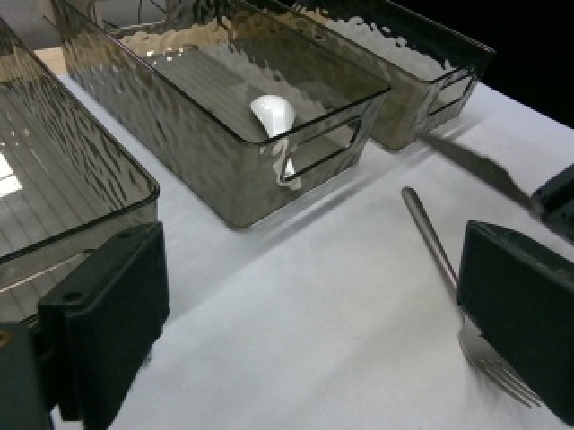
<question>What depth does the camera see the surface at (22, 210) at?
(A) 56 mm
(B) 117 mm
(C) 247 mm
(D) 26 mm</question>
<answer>C</answer>
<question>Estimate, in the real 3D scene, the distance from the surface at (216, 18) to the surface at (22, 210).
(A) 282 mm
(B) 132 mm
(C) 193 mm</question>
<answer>A</answer>
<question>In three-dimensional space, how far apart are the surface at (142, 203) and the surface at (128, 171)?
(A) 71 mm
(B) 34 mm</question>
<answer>B</answer>
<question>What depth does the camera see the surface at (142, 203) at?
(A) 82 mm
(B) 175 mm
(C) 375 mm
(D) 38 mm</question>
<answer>B</answer>
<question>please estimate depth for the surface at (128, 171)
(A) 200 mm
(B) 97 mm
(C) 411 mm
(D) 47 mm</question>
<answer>A</answer>
